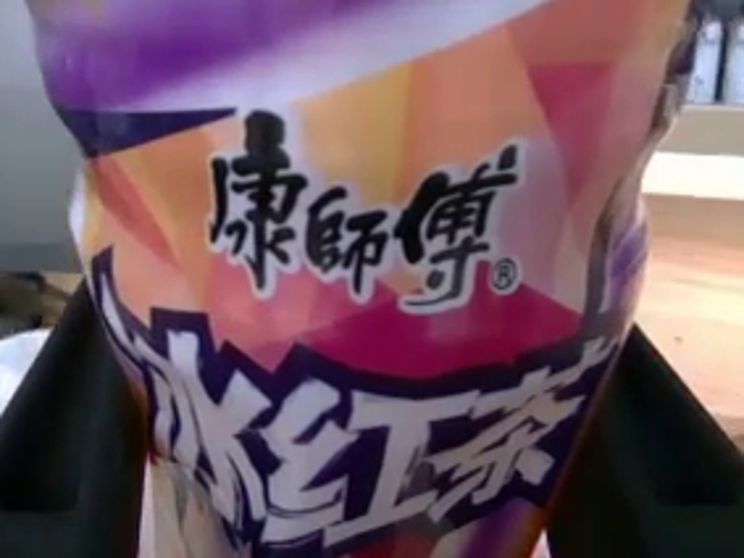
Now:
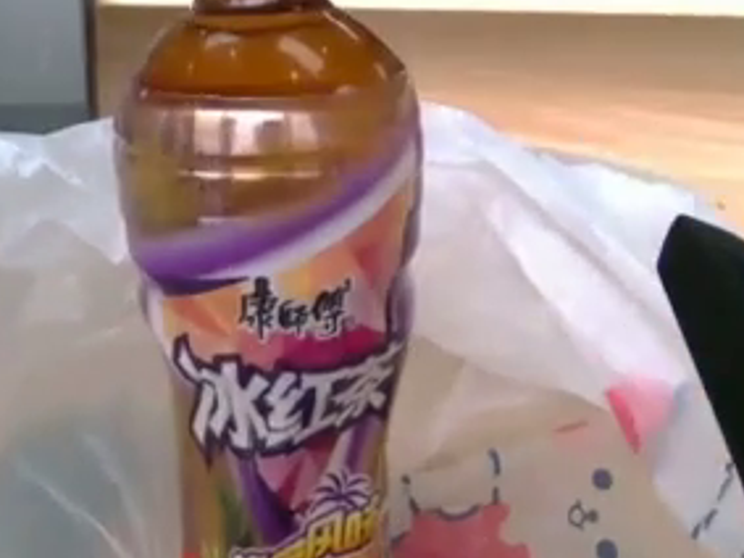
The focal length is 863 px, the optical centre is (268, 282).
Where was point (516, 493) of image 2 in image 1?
out of view
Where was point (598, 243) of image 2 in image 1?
hidden
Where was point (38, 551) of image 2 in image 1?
out of view
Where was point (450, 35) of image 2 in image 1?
hidden
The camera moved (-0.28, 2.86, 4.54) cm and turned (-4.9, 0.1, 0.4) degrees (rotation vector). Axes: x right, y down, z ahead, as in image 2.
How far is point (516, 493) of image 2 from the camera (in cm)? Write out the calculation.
In image 1: out of view, so can't triangulate
Depth ≈ 29.7 cm
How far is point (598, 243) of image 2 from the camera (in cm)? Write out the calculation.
In image 1: hidden, so can't triangulate
Depth ≈ 26.0 cm
